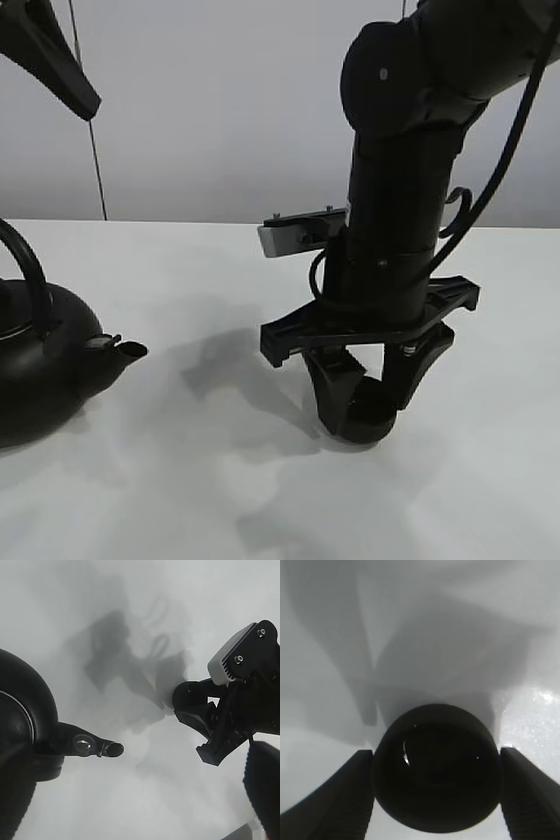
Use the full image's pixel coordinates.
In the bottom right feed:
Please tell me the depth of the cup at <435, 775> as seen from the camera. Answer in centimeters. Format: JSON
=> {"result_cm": 15.9}
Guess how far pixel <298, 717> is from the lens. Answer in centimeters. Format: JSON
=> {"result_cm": 16.3}
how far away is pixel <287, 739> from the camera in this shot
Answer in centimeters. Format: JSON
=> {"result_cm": 16.6}
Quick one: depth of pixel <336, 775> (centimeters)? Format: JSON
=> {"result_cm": 10.8}
